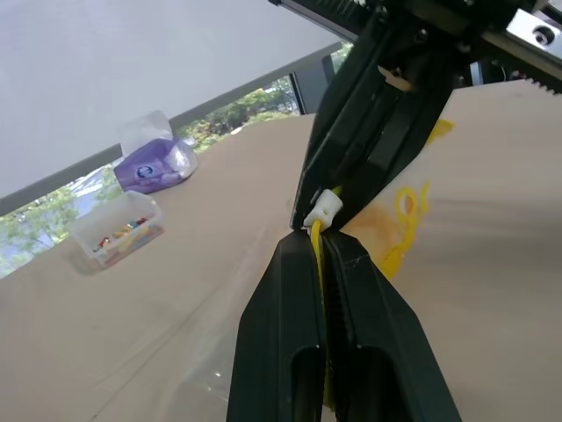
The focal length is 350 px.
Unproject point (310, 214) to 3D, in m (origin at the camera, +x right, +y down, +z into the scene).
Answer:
(0.008, 0.001, 0.094)

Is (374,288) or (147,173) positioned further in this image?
(147,173)

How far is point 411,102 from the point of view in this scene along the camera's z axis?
112 millimetres

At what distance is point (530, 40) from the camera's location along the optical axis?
101 mm

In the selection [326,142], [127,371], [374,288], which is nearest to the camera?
[374,288]

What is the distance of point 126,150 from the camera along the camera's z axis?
0.690 metres

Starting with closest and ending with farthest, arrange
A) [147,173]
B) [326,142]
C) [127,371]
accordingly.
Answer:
1. [326,142]
2. [127,371]
3. [147,173]

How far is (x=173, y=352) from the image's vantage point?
0.263 metres

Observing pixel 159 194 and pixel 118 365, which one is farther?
pixel 159 194

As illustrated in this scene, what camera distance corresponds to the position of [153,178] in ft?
2.086

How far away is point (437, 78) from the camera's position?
0.364 ft

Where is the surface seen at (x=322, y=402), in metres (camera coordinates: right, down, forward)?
(0.008, 0.035, 0.064)

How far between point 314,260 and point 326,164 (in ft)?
0.129

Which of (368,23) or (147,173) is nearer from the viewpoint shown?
(368,23)

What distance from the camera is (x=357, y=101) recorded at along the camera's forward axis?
0.356ft

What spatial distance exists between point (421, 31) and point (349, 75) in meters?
0.026

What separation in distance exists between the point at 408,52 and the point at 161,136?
62.8 centimetres

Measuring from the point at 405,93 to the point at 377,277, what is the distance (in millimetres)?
69

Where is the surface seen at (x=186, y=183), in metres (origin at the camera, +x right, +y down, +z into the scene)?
(-0.181, -0.055, 0.662)

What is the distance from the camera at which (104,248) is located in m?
0.451

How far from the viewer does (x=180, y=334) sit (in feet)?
0.913

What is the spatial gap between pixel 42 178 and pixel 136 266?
43.5cm

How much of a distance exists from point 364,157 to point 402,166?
1.2cm
